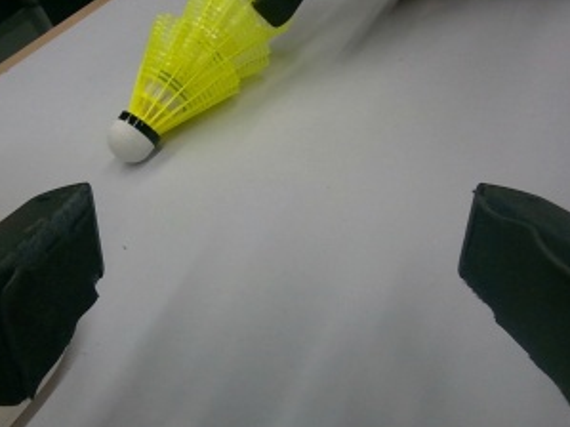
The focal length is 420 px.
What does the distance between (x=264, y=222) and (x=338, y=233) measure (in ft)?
0.12

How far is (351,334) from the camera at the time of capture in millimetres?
151

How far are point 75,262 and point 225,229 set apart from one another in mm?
114

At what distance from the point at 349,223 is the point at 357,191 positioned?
0.02m

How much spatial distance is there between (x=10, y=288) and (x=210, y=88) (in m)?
0.20

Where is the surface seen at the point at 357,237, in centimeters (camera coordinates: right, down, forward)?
(3.0, 1.0, 18.0)

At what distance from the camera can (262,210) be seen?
0.659 ft

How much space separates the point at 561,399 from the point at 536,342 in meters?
0.07

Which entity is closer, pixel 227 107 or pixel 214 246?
pixel 214 246

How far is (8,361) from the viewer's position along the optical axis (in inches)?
2.57

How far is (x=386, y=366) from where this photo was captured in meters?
0.14

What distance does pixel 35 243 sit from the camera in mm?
72

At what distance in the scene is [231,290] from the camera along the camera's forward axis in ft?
0.57

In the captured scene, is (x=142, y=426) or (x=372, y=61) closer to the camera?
(x=142, y=426)

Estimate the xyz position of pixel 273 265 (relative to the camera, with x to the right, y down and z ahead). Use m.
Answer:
(-0.005, 0.022, 0.178)

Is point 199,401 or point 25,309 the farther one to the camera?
point 199,401

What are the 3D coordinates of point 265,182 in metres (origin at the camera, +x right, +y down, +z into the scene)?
(-0.010, -0.016, 0.214)

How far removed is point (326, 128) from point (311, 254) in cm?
8.7

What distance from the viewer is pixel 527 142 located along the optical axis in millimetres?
200

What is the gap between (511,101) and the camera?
22.1cm

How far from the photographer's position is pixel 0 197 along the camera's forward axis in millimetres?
250

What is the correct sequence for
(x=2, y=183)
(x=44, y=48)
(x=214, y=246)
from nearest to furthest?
1. (x=214, y=246)
2. (x=2, y=183)
3. (x=44, y=48)

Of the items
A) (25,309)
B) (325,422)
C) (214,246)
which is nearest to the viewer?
(25,309)
